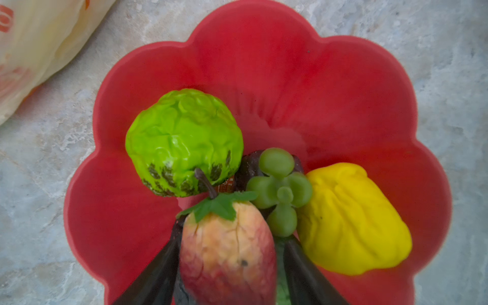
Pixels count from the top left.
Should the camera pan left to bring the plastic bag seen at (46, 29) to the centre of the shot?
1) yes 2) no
1
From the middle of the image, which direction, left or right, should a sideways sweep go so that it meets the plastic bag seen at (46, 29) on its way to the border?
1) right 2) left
2
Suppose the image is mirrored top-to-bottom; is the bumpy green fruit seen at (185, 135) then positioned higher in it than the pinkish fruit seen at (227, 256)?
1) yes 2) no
2
